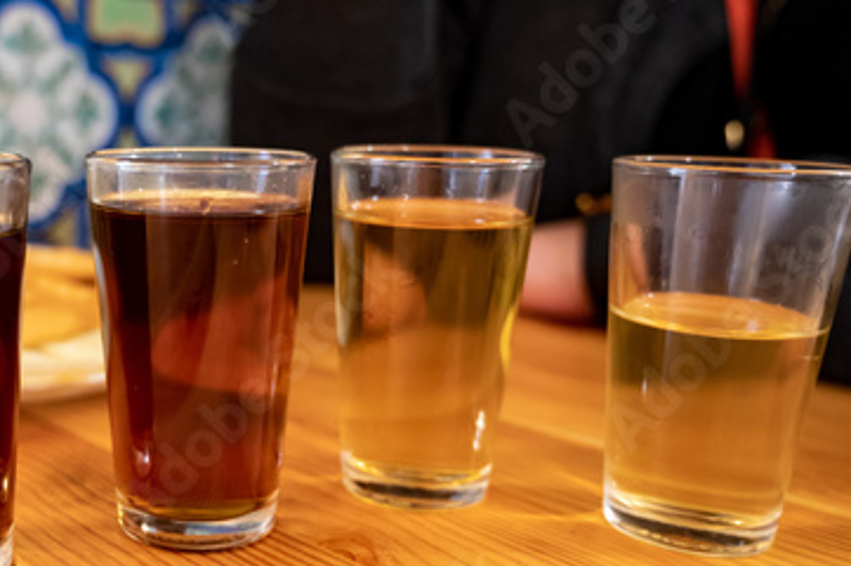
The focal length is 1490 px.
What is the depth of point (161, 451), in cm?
44.7
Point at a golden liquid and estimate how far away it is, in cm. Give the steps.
Position in the image: (425, 328)
Endpoints: (413, 472), (437, 199)
Apparent size = √((437 − 413)² + (472 − 199)²) = 274 px
Actual size ≈ 9.0 cm
Distance from the camera = focal length × actual size / apparent size = 1490 × 9.0 / 274 = 48.9 cm
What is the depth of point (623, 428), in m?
0.474
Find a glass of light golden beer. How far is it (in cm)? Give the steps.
Position in the image: (717, 340)
Endpoints: (680, 548), (750, 161)
Apparent size = √((750 − 680)² + (548 − 161)²) = 393 px
Actual size ≈ 12.0 cm
Distance from the camera = focal length × actual size / apparent size = 1490 × 12.0 / 393 = 45.5 cm
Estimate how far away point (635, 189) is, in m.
0.461
